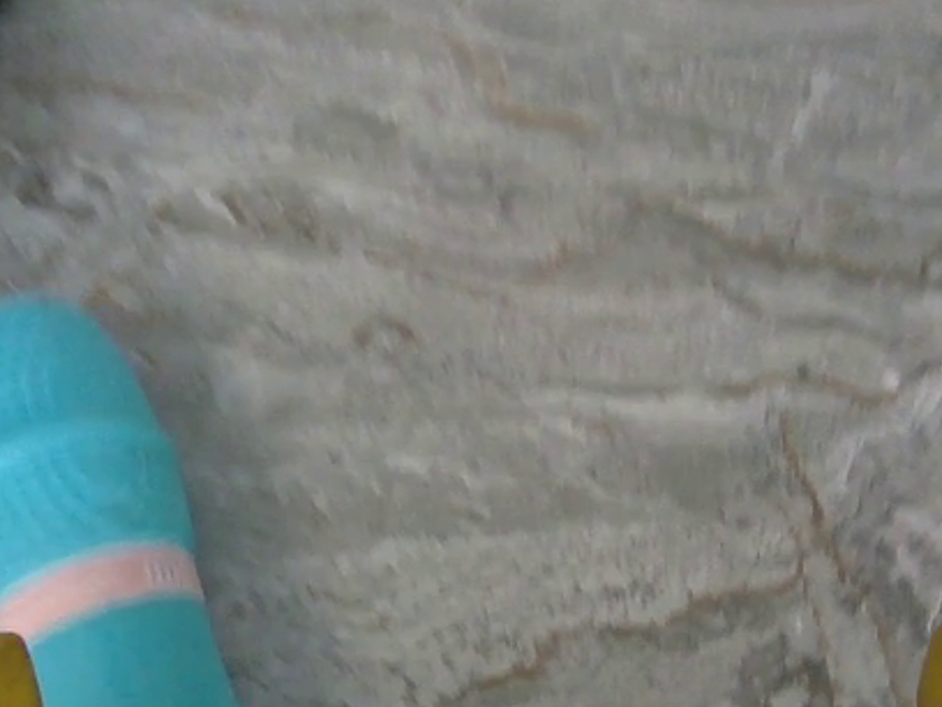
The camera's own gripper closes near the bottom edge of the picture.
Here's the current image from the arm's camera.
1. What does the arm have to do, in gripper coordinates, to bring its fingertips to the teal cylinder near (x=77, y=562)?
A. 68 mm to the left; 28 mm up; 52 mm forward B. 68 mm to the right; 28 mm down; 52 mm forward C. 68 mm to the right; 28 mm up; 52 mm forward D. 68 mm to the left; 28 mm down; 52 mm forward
D. 68 mm to the left; 28 mm down; 52 mm forward
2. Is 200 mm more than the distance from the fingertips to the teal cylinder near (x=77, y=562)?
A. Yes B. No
A. Yes
